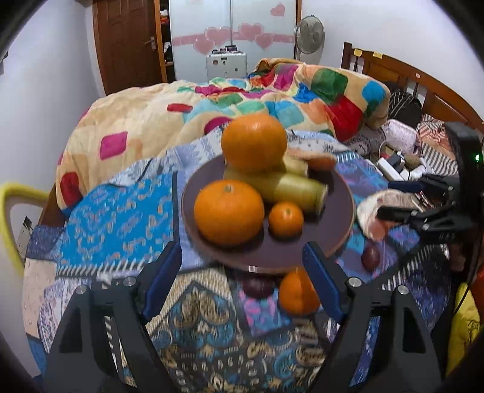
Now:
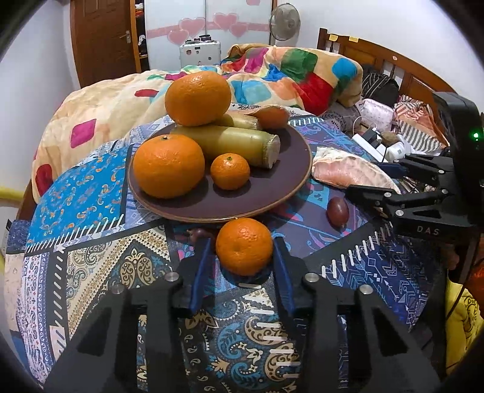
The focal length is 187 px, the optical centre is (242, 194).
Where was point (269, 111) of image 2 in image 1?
[321, 159]
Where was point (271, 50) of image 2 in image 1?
[301, 68]
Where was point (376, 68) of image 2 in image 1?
[399, 86]
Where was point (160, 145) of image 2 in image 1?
[226, 198]
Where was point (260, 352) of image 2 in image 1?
[305, 372]
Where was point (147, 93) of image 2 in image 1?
[179, 108]
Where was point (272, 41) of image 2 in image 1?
[297, 53]
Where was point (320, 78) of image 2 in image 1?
[350, 102]
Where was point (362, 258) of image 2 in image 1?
hidden
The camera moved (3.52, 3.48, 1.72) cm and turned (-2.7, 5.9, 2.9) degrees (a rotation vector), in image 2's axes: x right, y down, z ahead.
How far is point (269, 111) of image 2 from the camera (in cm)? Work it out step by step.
In image 1: (321, 159)
Lens distortion: too large to triangulate
Depth ~ 18.3 cm
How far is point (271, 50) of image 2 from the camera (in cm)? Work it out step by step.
In image 1: (301, 68)
Lens distortion: too large to triangulate
Depth ~ 61.5 cm
